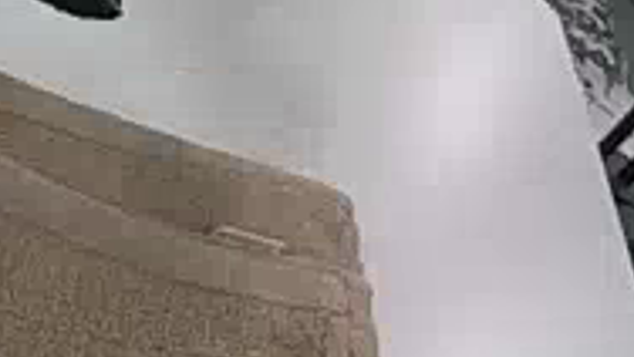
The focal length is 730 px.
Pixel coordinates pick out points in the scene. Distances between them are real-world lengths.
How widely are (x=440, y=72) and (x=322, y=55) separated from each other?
0.346ft

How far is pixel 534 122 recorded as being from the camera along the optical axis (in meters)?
0.544

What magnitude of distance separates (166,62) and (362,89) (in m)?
0.128

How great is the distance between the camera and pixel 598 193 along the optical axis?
0.516 m

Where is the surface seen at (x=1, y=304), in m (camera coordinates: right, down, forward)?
(-0.103, 0.042, 0.255)

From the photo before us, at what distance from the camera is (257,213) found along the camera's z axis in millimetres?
331

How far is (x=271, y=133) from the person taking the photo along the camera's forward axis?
397mm

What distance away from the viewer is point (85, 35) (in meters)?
0.381

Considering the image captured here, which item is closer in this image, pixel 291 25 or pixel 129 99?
pixel 129 99

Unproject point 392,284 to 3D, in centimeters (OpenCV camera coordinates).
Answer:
(3.8, 5.3, 36.2)

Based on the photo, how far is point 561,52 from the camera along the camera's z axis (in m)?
0.668

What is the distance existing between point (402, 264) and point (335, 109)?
112 millimetres

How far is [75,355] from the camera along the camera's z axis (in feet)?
0.834

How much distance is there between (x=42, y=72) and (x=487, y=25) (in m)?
0.398

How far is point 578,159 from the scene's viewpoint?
53.6 cm

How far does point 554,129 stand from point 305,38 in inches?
8.37

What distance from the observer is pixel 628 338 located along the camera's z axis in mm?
413

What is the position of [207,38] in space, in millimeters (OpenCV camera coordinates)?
(-60, -78, 427)

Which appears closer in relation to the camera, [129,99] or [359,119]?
[129,99]

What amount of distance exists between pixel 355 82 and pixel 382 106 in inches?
0.90
